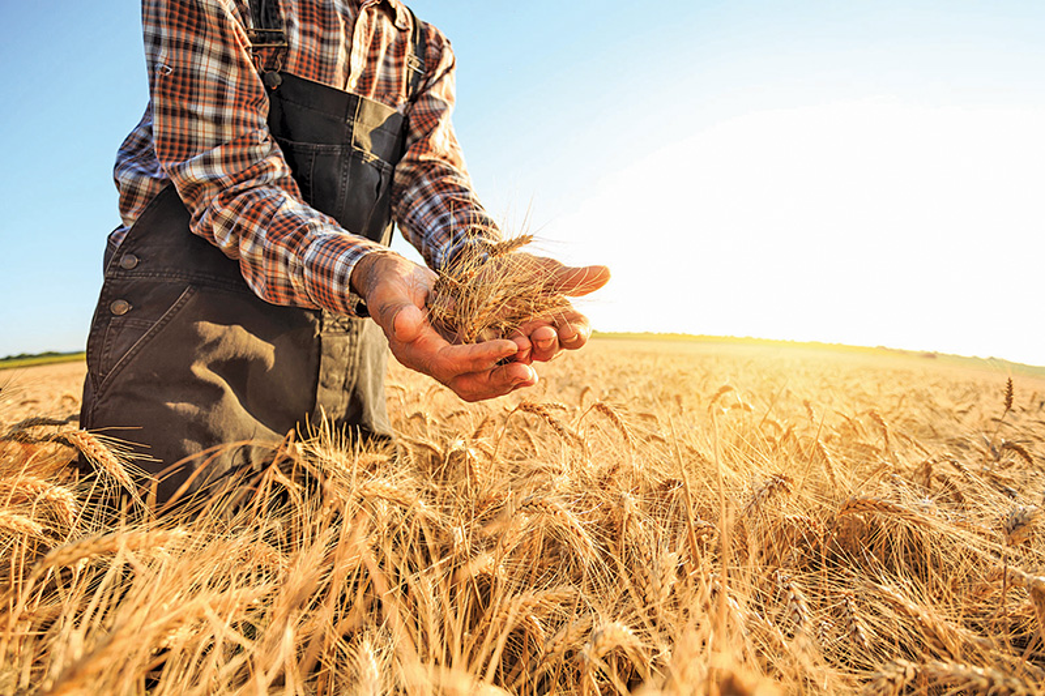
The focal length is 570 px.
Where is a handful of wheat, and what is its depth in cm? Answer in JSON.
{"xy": [494, 293], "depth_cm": 56.0}
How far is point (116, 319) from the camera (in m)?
0.56
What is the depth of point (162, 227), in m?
0.60
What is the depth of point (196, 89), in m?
0.57
